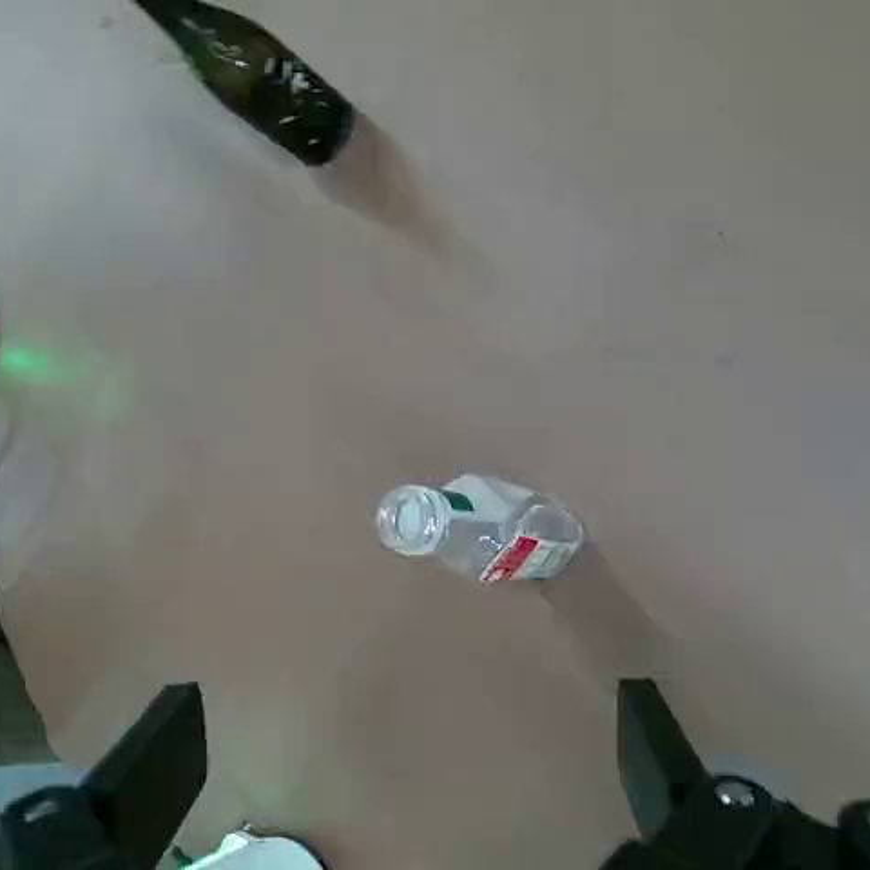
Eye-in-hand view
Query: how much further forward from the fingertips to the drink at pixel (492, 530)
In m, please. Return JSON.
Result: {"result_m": 0.27}
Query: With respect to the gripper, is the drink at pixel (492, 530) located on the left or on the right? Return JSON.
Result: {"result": "right"}
